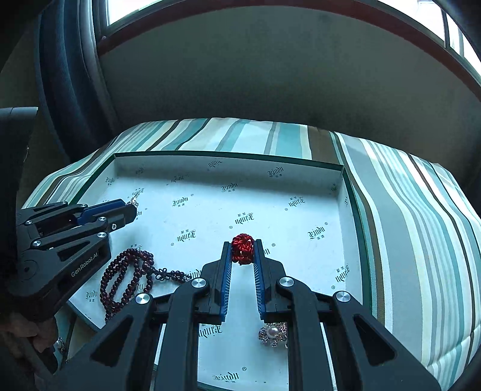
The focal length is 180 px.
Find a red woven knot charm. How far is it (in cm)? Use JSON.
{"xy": [243, 248], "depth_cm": 11.7}
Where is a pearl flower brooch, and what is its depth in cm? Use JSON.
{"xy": [274, 334], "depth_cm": 10.1}
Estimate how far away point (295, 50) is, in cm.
39.8
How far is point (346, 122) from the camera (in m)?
0.529
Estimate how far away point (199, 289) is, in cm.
7.2
